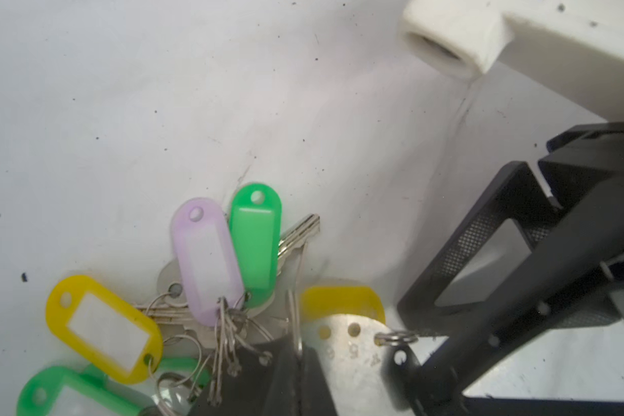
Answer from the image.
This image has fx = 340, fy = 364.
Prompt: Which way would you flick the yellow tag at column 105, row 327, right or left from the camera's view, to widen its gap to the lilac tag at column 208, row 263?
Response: Left

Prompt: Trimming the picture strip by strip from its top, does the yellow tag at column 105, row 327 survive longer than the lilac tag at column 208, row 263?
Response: Yes

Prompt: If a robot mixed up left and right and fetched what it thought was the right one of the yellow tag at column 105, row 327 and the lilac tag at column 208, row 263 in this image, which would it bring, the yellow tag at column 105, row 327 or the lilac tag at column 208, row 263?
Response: The yellow tag

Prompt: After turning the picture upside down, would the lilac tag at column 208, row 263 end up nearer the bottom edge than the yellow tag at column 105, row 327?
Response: Yes

